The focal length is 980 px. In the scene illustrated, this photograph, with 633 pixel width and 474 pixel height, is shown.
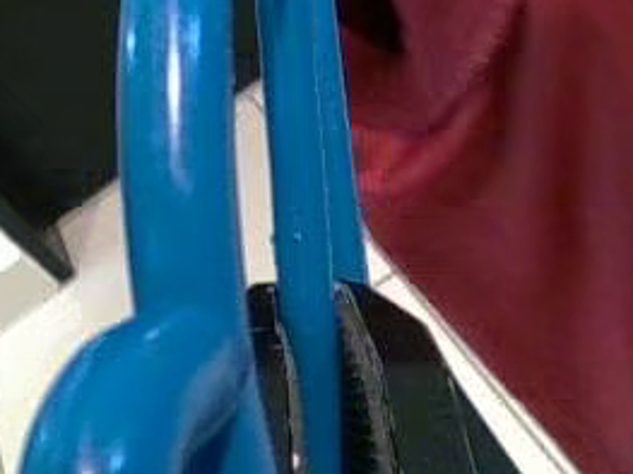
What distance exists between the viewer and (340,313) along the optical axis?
0.094 m

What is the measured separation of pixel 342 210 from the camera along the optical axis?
0.347 feet

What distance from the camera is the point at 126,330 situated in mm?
61

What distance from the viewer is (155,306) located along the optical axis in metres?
0.061

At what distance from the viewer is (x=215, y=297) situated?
0.202 ft

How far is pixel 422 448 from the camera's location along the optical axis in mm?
79

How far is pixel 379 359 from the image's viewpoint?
0.286 ft

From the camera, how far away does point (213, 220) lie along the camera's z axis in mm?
63

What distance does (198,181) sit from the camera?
0.063 meters
